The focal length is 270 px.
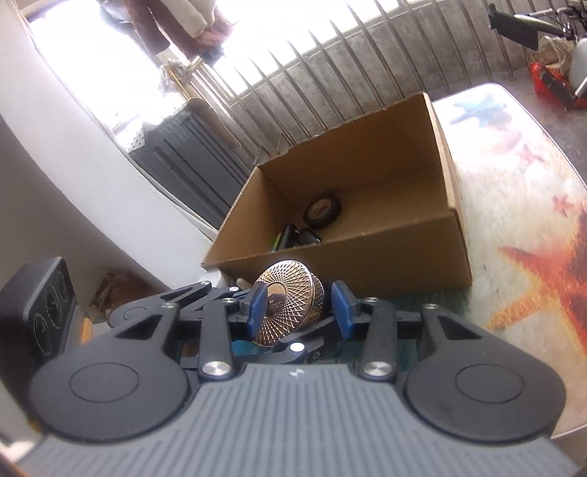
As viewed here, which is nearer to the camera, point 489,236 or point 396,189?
point 489,236

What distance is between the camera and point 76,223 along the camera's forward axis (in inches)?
32.55

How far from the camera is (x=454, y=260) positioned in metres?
0.206

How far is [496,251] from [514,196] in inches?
3.26

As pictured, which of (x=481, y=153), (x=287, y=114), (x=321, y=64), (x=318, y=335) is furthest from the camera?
(x=287, y=114)

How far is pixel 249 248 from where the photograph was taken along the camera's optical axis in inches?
16.88

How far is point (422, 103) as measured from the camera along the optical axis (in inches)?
12.18

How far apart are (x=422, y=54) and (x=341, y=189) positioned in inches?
55.48

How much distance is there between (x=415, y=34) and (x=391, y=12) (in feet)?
0.628

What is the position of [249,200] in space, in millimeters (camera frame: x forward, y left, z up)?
(451, 80, 42)

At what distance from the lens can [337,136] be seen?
1.296ft

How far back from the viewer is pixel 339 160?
1.392 ft

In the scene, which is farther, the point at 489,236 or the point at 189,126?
the point at 189,126

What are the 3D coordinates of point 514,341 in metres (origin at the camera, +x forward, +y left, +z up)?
(0.168, -0.190, -0.102)

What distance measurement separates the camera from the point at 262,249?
451mm

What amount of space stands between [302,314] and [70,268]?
62.37 inches

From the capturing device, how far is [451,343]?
2.44 inches
